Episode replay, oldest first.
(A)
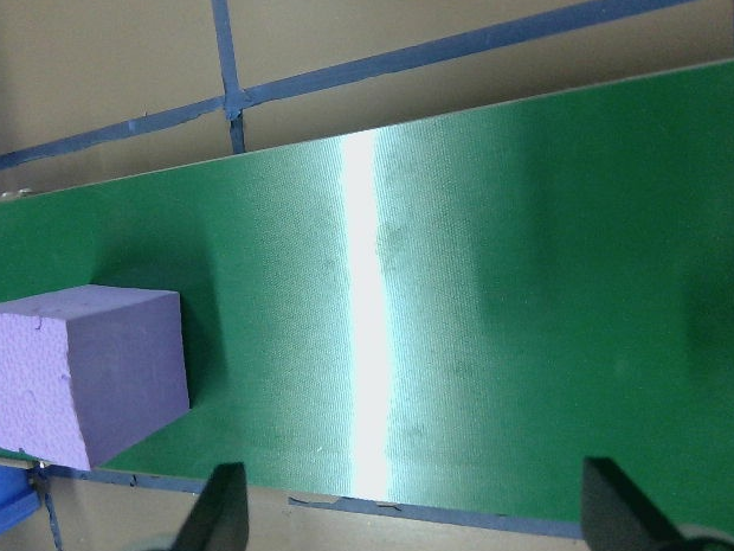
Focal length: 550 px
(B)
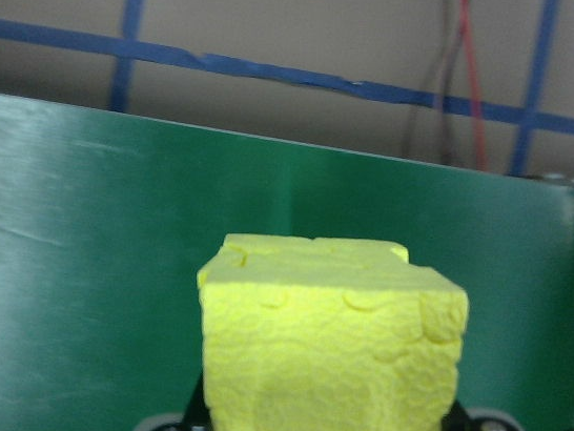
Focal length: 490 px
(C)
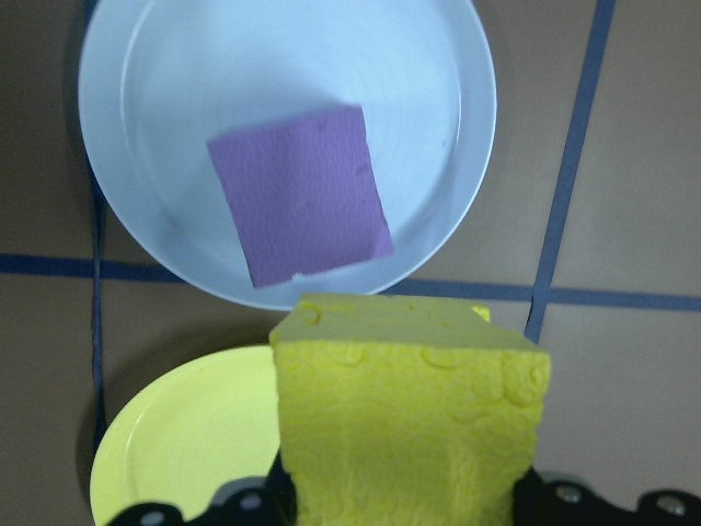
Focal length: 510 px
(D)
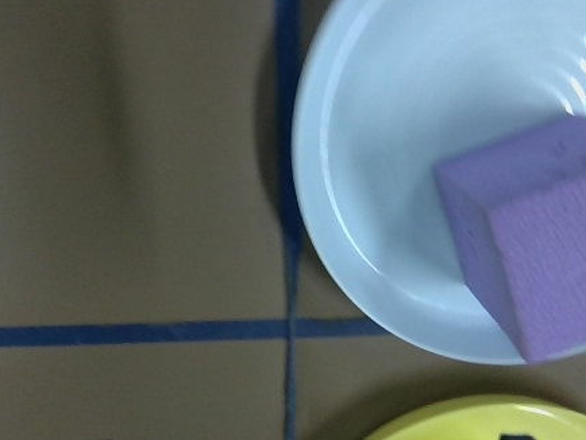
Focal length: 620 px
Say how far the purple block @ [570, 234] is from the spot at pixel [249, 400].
16.8 cm.
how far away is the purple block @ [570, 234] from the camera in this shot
22.5 cm.
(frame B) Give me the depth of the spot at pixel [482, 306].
23.1 cm.
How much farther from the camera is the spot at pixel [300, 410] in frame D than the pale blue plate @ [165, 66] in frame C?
5.7 cm.
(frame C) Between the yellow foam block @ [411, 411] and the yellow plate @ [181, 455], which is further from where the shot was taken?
The yellow plate.
